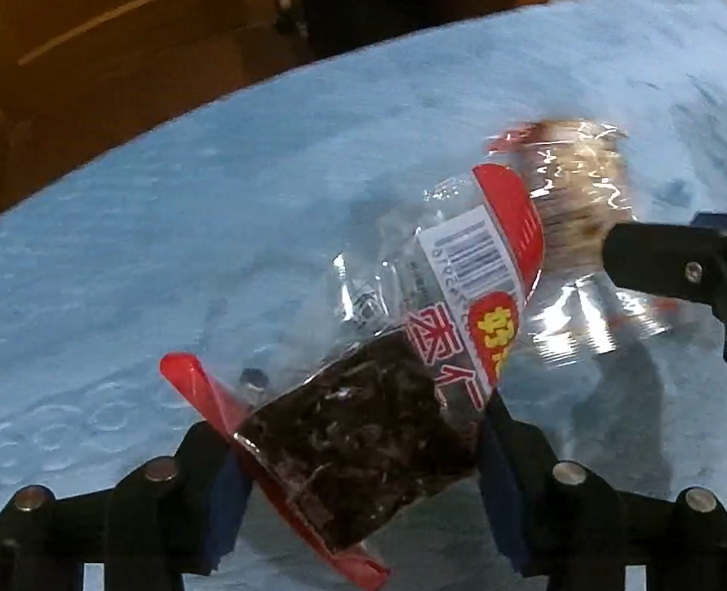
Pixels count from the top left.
Is the point at (x=418, y=465) set back farther from the camera than the point at (x=185, y=424)? Yes or no?
No
What distance is there between the point at (x=185, y=424) and the point at (x=172, y=198)? Reply in plain English.
It comes to 0.075 meters.
how far apart the point at (x=418, y=465) and the point at (x=402, y=114)
Reply in plain English.
They're about 0.116 meters apart.
The point at (x=314, y=295) is how far from the point at (x=130, y=236)? Reply in plain English.
Around 0.069 meters.
Is the point at (x=401, y=289) more remote from the camera than the point at (x=402, y=114)? Yes or no?
No
For this image, determine the depth of the point at (x=172, y=198). Reply in plain English.
Looks like 0.147 meters.
Check whether the distance from the camera to the point at (x=130, y=236) is below 0.1 meters. Yes or no?
No
